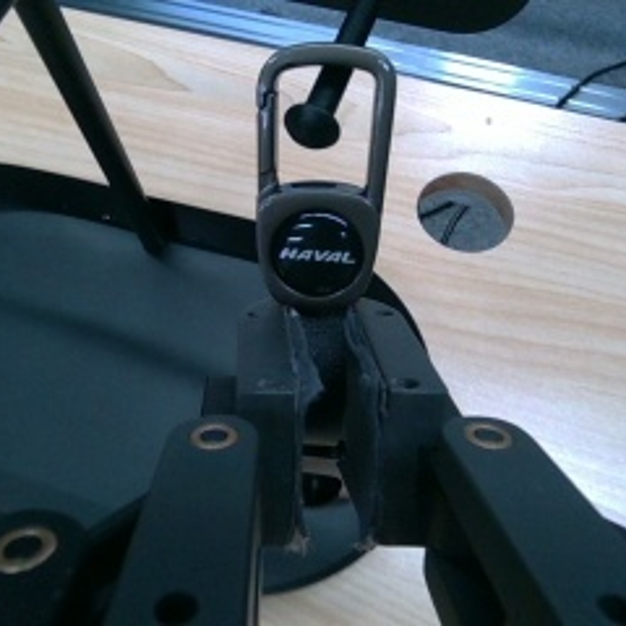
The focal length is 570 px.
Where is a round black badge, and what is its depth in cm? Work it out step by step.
Location: (316, 241)
Opposite edges: (272, 254), (361, 254)
Size in the image = 361 - 272 = 89 px
Real size ~ 1.6 cm
Distance from the camera = focal length * real size / size in the image = 570 * 1.6 / 89 = 10.2 cm
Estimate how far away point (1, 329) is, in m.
0.28
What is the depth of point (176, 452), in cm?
6.9
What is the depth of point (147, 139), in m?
0.33
